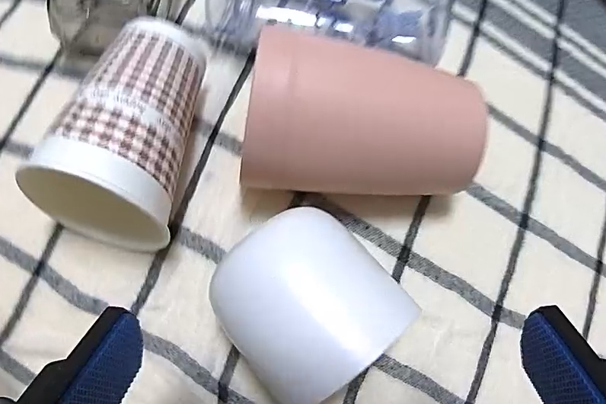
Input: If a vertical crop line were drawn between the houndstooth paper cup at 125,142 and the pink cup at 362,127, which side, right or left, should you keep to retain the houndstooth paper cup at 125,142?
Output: left
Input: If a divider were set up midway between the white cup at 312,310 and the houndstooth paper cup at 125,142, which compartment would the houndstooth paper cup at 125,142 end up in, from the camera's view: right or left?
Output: left
